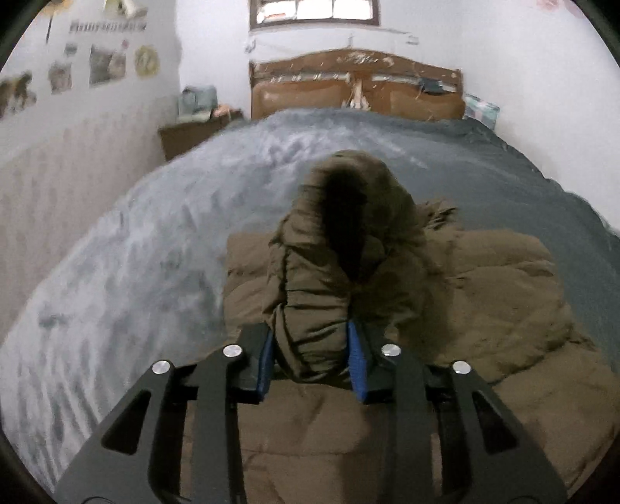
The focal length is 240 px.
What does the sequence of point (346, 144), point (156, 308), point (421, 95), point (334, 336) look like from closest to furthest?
point (334, 336) < point (156, 308) < point (346, 144) < point (421, 95)

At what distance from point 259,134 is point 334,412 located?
121.1 cm

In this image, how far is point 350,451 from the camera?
122 mm

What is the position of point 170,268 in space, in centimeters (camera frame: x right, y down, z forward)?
(-20.8, 2.8, 32.1)

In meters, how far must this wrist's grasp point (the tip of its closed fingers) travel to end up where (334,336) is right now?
0.032

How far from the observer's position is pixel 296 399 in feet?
0.526

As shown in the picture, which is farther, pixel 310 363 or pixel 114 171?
pixel 114 171

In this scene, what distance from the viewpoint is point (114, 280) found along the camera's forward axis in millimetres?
294

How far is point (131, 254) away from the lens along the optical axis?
0.349 m

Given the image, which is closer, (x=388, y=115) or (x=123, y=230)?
(x=123, y=230)

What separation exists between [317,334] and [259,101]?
6.531 feet

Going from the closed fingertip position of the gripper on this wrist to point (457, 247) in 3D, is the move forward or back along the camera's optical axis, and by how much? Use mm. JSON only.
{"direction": "forward", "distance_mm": 103}

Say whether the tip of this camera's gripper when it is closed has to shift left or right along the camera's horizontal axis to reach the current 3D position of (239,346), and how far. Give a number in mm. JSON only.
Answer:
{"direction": "left", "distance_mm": 24}

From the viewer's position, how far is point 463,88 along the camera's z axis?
1312mm

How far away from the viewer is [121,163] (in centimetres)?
121.2

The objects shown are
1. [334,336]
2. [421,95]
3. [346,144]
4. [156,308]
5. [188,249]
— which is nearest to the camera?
[334,336]

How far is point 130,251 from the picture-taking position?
35.5 centimetres

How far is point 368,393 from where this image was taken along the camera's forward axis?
0.064 m

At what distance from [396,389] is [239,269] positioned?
0.655ft

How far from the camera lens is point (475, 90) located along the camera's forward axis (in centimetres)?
115.3

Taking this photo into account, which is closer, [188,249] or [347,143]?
[188,249]

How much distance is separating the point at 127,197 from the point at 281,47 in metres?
1.807

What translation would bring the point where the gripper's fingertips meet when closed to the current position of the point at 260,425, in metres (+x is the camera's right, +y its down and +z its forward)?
(-0.034, 0.094, 0.009)

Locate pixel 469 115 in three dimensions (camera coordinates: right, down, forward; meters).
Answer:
(1.220, -1.017, 1.296)

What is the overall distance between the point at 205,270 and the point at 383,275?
270 millimetres

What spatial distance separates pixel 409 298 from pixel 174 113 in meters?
2.388

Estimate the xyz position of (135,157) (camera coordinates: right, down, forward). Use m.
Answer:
(-1.284, -0.691, 1.345)
